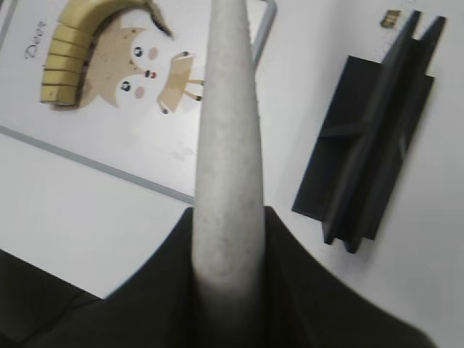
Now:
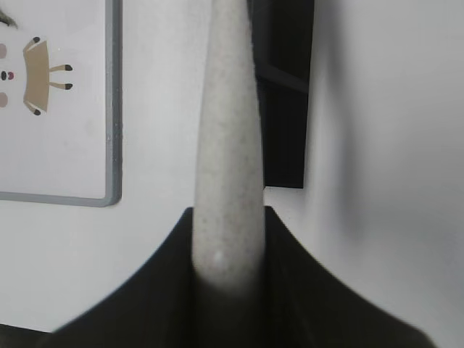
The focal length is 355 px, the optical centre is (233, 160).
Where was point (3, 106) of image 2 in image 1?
[139, 98]
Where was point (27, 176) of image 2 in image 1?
[137, 160]
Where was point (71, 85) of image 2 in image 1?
[201, 98]
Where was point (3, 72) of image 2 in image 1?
[147, 71]
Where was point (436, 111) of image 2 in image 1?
out of view
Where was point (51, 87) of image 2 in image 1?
[184, 94]
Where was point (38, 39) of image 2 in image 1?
[186, 53]
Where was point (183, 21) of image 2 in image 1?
[312, 75]
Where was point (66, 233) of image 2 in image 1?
[152, 218]
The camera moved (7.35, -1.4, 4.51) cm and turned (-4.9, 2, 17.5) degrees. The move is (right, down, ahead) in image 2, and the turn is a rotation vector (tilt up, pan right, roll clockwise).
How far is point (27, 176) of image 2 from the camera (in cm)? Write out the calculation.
In image 1: (137, 160)
Lens distortion: small
Corrected for the turn = (137, 160) rotated by (4.9, -2, -17.5) degrees = (124, 161)
Parallax in x = 124 - 27 = 97 px
Pixels from centre = 124 - 233 = -109 px
Depth = (focal length * move right - pixels from centre * move ahead) / parallax = (355 * 7.35 - (-109) * 4.51) / 97 = (2609.25 - (-491.59)) / 97 = 3100.84 / 97 = 32.0 cm
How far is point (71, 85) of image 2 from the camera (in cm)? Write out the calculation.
In image 1: (201, 98)
Lens distortion: small
Corrected for the turn = (201, 98) rotated by (4.9, -2, -17.5) degrees = (166, 81)
Parallax in x = 166 - 71 = 95 px
Pixels from centre = 166 - 233 = -67 px
Depth = (focal length * move right - pixels from centre * move ahead) / parallax = (355 * 7.35 - (-67) * 4.51) / 95 = (2609.25 - (-302.17)) / 95 = 2911.42 / 95 = 30.6 cm
